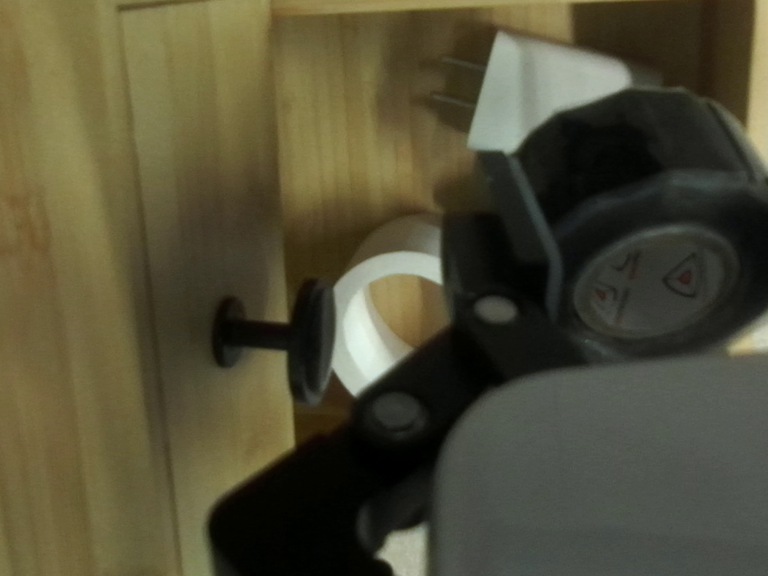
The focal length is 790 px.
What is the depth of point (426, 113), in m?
0.273
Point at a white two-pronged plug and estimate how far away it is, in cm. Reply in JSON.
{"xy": [541, 87], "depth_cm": 26.1}
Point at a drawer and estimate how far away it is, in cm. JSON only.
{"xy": [764, 59], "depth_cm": 19.8}
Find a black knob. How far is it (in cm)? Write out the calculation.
Location: (312, 341)
Edges: (212, 327), (334, 345)
Apparent size = √((334 - 212)² + (345 - 327)²) = 123 px
True size ≈ 2.9 cm
Distance = focal length · true size / apparent size = 790 · 2.9 / 123 = 18.6 cm
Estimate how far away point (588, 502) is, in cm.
6.9
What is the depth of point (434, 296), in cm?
29.0
